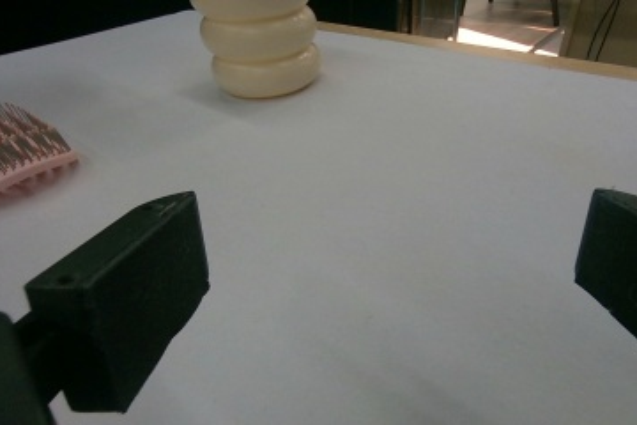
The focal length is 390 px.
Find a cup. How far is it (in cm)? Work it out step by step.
Location: (259, 54)
Endpoints: (209, 49), (317, 49)
Span in pixels = 317 - 209 = 108 px
Real span ≈ 9.4 cm
Depth = focal length × real span / span in pixels = 390 × 9.4 / 108 = 33.9 cm
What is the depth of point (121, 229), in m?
0.070
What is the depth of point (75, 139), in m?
0.310
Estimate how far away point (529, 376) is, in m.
0.140
